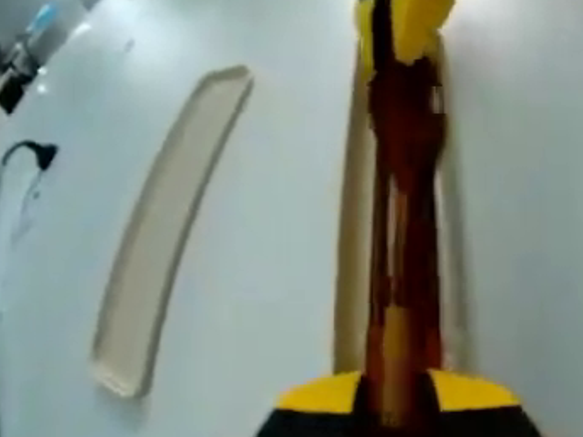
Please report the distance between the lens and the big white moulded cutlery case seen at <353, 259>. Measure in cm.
About 16 cm.
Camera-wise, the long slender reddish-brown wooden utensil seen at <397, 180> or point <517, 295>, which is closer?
Point <517, 295> is nearer.
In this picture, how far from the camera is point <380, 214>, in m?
0.16 m from the camera.
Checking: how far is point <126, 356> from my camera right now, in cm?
19 cm, roughly.
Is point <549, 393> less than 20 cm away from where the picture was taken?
Yes.
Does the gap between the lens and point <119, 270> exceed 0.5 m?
No.
